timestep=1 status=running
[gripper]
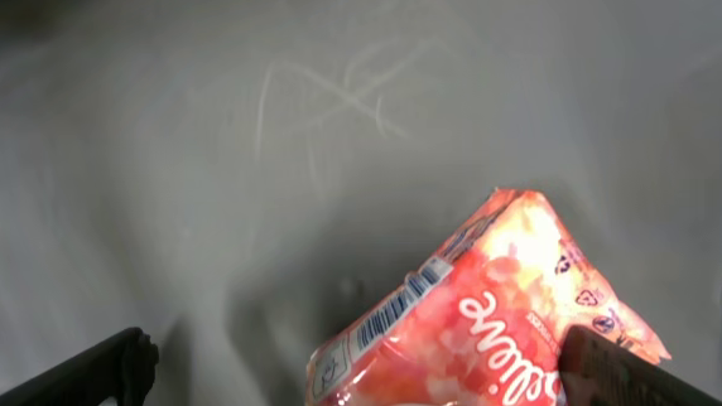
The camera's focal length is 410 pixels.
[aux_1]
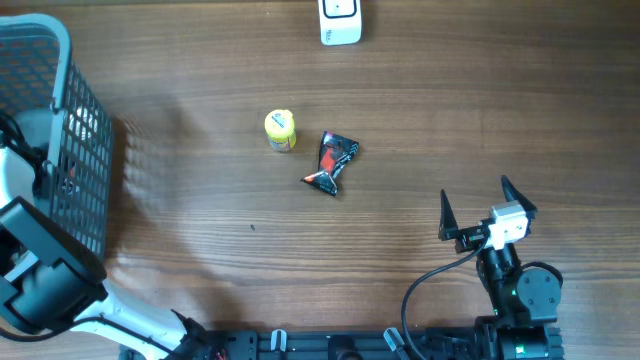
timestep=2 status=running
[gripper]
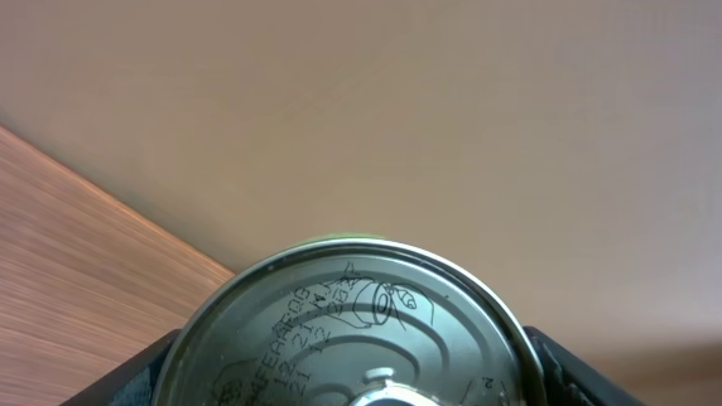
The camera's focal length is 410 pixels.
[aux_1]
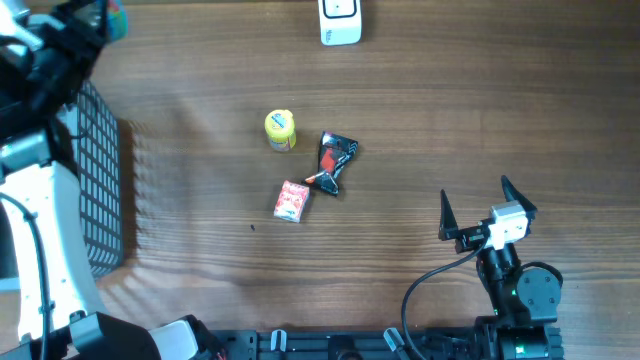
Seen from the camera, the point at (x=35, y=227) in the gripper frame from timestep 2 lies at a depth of 39.7 cm.
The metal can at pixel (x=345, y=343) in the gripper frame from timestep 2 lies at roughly 8.1 cm from the camera.
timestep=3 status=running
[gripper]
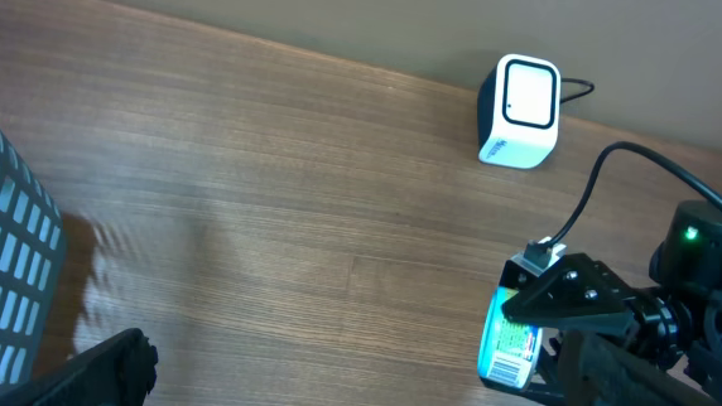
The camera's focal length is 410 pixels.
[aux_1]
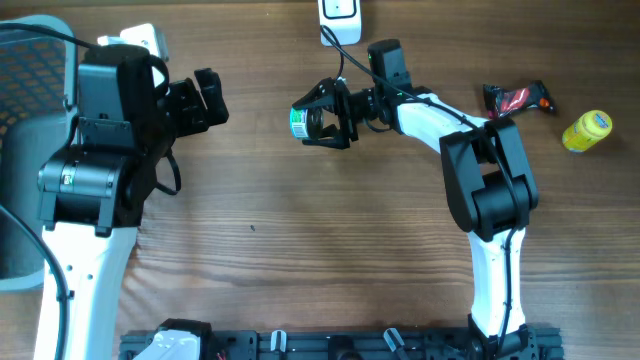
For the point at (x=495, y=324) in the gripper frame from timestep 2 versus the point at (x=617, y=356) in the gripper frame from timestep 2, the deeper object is the point at (x=617, y=356) in the gripper frame from timestep 2.
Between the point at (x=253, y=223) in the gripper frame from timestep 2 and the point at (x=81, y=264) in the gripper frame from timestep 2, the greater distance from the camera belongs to the point at (x=253, y=223) in the gripper frame from timestep 2.
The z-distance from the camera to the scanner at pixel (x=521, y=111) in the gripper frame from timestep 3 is 50.6 cm.
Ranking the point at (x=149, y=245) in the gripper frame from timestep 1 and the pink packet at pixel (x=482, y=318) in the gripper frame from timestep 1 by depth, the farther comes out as the point at (x=149, y=245) in the gripper frame from timestep 1.
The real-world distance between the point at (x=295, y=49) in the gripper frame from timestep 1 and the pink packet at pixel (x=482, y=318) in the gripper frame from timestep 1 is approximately 8.6 cm.
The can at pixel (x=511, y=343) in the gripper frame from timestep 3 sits 28.9 cm from the camera.
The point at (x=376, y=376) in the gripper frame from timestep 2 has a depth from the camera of 8.1 cm.
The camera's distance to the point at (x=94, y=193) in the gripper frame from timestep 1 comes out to 11.8 cm.
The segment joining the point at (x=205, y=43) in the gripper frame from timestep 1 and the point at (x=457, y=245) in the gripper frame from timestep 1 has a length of 8.8 cm.
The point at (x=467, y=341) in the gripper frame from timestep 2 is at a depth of 8.4 cm.
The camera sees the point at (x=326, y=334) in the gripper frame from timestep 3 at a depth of 42.0 cm.
